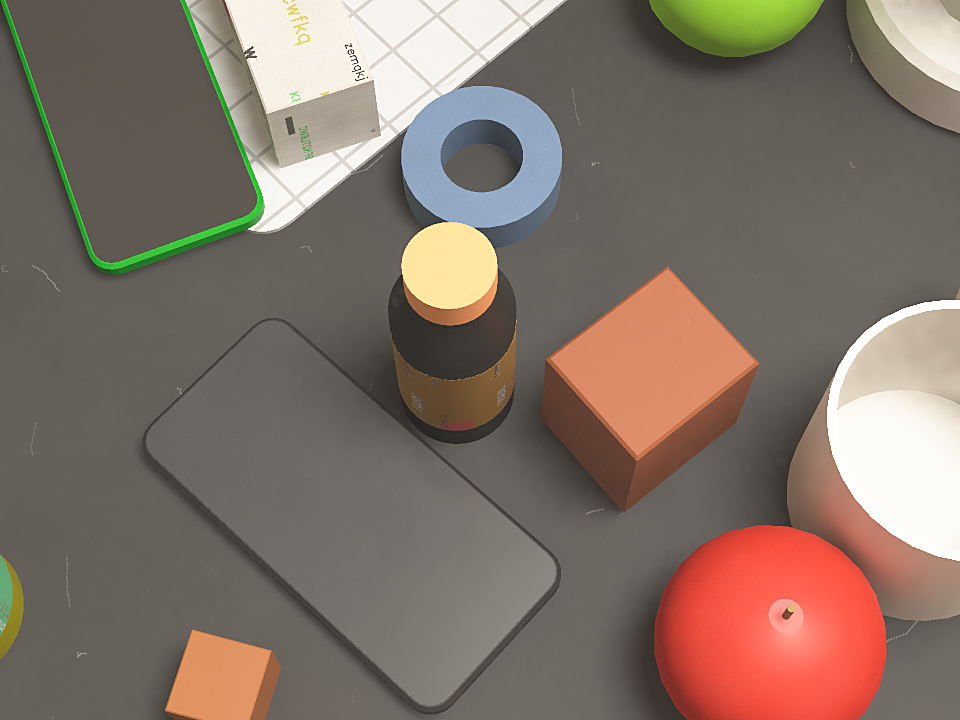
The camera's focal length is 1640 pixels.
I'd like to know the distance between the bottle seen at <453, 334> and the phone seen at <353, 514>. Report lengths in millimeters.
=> 97 millimetres.
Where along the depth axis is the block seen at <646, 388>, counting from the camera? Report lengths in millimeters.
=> 550 millimetres.
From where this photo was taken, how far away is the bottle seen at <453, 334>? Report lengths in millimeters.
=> 526 millimetres.
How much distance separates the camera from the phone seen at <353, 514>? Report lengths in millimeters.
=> 589 millimetres.
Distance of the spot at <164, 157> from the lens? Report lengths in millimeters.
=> 642 millimetres.
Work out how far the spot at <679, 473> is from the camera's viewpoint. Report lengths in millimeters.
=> 603 millimetres.
